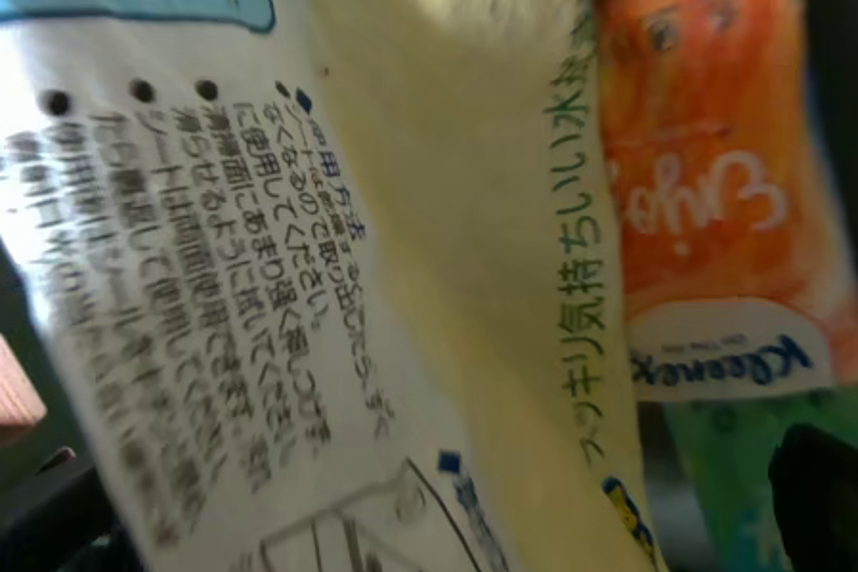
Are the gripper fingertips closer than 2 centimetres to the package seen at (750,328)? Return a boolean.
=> false
